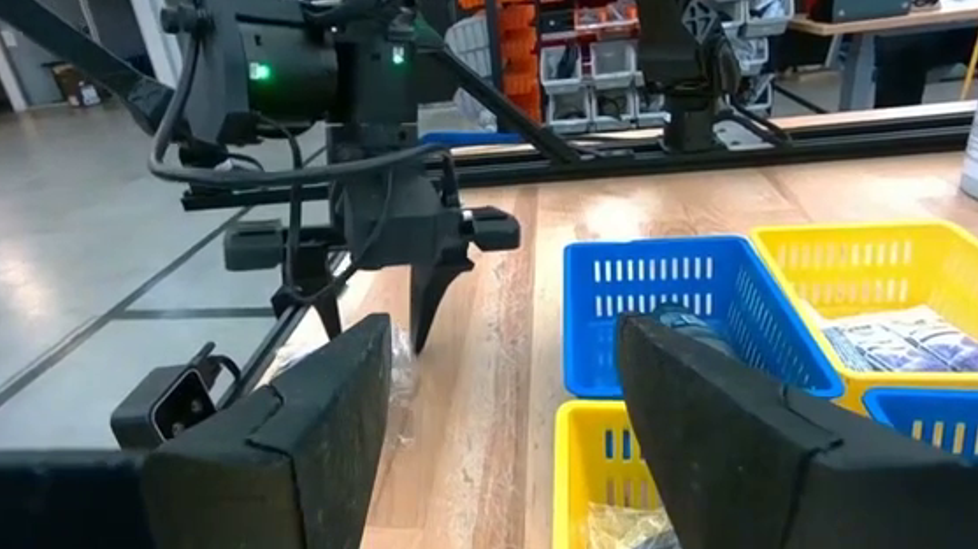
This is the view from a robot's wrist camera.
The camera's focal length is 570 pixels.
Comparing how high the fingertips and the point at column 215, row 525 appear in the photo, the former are higher.
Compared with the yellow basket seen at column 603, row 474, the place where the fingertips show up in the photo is higher.
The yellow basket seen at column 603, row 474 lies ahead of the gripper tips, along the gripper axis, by 99 mm.
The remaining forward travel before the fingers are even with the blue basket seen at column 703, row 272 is 241 mm.
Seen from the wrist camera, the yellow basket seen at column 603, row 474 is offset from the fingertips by 57 mm right.
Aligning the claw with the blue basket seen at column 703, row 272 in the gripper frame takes 155 mm right and 95 mm down.
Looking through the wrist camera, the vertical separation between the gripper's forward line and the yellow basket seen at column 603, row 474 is 127 mm down.
